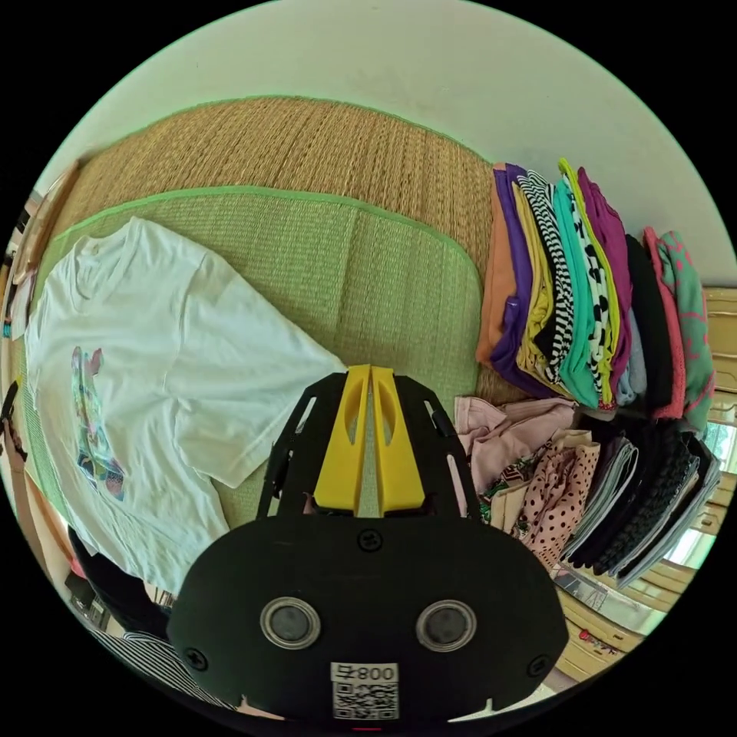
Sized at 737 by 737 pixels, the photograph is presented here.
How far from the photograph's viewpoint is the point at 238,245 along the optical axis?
0.195 metres

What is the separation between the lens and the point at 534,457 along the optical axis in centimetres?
26.9

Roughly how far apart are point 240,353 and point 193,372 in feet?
0.215

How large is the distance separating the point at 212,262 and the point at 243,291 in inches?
2.36

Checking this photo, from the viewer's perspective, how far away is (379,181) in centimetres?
22.3

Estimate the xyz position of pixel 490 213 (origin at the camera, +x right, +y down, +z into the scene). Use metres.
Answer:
(0.202, -0.274, 0.275)

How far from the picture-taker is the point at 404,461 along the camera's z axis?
0.230 ft

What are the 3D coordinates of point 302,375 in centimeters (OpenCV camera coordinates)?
(-7.3, 0.2, 22.0)

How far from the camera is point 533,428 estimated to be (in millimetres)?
278

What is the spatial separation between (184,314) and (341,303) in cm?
18.5

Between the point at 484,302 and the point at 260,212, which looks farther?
the point at 484,302

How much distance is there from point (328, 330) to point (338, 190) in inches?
7.24

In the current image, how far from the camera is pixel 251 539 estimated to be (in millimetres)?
41

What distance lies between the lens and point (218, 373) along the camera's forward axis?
0.203 m

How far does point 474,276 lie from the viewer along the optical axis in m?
0.270

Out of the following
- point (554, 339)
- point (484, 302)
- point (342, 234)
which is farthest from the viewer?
point (484, 302)

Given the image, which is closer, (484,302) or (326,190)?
(326,190)

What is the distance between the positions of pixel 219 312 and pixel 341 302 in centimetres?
13.6

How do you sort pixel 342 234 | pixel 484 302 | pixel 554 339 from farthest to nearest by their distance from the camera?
1. pixel 484 302
2. pixel 342 234
3. pixel 554 339

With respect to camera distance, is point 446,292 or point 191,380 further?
point 446,292

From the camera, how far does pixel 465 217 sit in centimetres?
26.3

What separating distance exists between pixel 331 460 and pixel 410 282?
24.1 cm

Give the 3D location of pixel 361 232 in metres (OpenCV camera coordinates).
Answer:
(-0.013, -0.168, 0.224)
